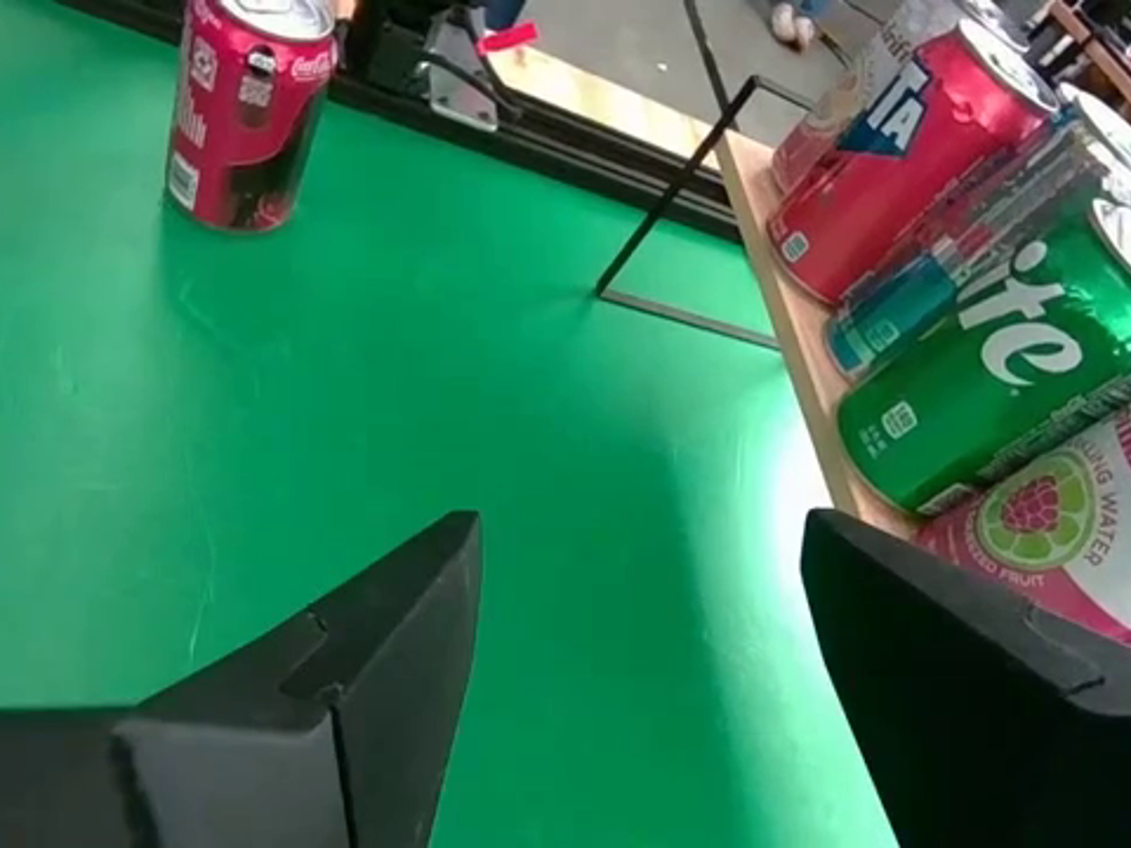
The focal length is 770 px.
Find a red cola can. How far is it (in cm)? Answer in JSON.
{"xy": [964, 102], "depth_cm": 30.4}
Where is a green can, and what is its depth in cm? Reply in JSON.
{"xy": [1075, 326], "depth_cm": 23.3}
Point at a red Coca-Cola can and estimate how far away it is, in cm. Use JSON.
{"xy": [258, 43], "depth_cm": 32.6}
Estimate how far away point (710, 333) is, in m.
0.58
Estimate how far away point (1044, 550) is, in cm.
24.0
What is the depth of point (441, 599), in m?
0.08
